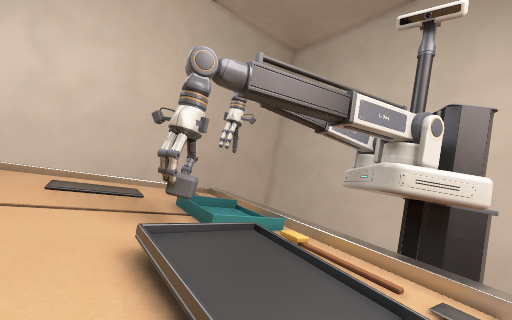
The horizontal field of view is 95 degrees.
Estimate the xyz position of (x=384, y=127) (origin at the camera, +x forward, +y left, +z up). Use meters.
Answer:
(0.687, -0.372, 0.094)

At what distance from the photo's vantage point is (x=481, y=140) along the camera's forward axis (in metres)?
0.806

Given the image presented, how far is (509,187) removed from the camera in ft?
4.759

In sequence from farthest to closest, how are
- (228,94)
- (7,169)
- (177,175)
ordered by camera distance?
(228,94)
(7,169)
(177,175)

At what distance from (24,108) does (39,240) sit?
2191mm

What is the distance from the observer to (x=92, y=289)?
234 mm

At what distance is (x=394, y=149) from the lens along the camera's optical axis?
2.475ft

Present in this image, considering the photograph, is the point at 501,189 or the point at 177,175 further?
the point at 501,189

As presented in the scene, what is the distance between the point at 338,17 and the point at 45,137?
9.737ft

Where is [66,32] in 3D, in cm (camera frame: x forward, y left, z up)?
(194.8, 155.5, 104.6)

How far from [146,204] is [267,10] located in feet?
8.825

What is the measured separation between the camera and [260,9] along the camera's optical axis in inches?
103.83

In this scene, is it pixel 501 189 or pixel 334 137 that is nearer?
pixel 334 137

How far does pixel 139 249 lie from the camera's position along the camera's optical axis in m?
0.350

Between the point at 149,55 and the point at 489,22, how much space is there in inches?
108.74

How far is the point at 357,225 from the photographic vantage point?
2174 mm

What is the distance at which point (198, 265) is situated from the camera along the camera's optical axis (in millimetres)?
276

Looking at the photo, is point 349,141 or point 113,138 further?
point 113,138

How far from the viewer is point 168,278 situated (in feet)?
0.763

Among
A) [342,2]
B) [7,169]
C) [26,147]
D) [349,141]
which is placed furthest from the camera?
[342,2]

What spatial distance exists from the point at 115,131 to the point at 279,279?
2351 mm

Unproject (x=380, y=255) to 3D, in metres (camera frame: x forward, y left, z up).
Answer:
(0.491, -0.257, -0.198)

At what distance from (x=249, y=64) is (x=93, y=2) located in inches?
92.00
